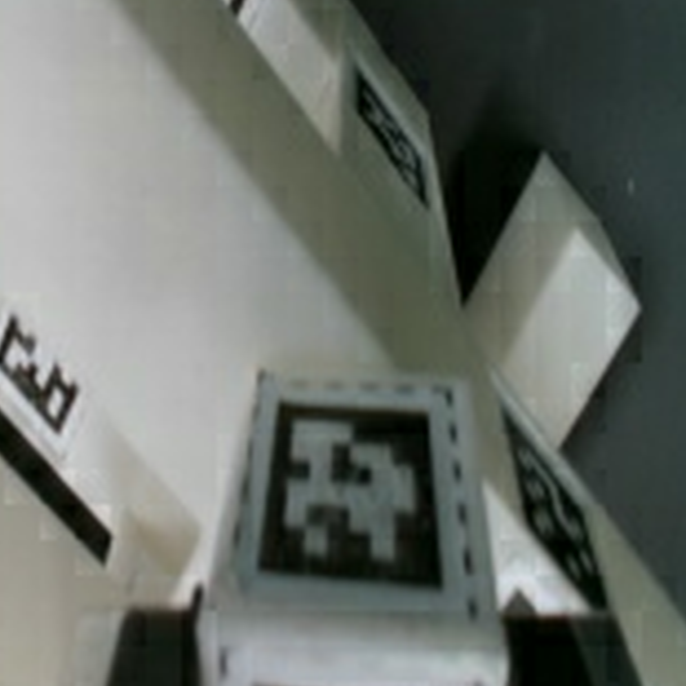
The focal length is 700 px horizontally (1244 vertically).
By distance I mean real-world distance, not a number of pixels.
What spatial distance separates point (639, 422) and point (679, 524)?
26mm

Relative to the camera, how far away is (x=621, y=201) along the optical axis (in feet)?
0.657

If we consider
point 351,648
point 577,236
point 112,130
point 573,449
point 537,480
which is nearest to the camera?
point 351,648

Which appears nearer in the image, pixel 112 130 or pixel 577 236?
pixel 112 130

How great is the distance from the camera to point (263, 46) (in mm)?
156

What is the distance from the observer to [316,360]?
9.7 cm

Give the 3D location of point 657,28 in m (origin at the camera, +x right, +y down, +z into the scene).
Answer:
(0.082, -0.046, 0.187)

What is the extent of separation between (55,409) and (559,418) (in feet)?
0.429

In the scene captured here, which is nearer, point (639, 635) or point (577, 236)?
point (639, 635)

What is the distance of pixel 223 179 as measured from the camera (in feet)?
0.298

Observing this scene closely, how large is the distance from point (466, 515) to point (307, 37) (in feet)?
0.321

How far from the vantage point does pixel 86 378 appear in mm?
97

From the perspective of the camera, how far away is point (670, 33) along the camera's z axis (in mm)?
188

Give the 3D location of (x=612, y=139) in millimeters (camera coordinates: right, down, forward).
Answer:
(73, -31, 195)

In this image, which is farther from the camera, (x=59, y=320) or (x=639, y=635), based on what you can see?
(x=639, y=635)

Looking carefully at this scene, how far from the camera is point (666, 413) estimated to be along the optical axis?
0.219m

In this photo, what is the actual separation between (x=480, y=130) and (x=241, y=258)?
11.7 centimetres

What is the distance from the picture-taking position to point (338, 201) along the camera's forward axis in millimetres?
109

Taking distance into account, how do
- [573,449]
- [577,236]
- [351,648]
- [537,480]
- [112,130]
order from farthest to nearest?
[573,449] → [577,236] → [537,480] → [112,130] → [351,648]

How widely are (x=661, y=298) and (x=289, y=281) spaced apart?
151 millimetres

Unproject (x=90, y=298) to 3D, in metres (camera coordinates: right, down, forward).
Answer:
(-0.035, -0.003, 0.094)

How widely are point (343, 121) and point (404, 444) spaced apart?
6.8 centimetres

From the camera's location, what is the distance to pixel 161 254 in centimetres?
9.3
